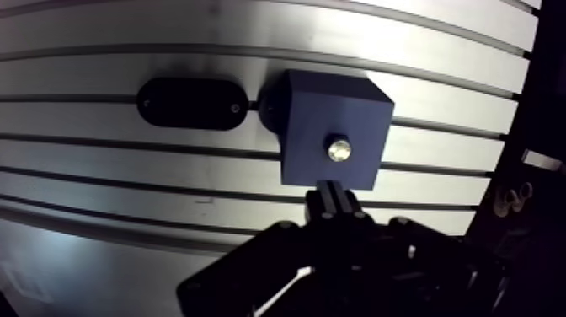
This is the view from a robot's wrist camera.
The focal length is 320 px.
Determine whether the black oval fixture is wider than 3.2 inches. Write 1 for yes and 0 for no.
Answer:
0
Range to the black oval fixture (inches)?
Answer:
10.9
